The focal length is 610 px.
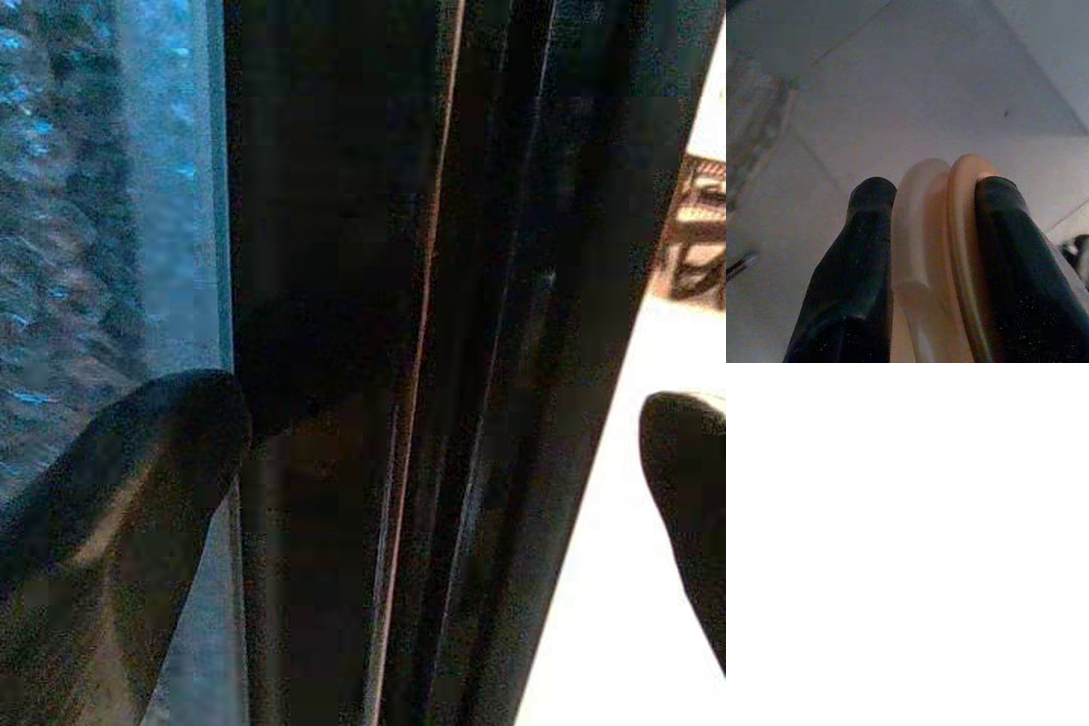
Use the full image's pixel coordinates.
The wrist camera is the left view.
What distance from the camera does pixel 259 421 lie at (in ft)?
0.316

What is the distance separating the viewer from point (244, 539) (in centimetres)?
10.7

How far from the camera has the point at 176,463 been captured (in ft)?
0.248

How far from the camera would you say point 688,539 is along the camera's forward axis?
0.285ft

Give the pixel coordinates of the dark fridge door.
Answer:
[403, 302]

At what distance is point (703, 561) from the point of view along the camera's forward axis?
0.083 m

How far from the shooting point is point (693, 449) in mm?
87

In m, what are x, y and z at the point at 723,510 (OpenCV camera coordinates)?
(0.048, 0.020, 0.079)

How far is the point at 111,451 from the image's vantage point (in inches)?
2.79

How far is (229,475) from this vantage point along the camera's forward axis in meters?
0.095
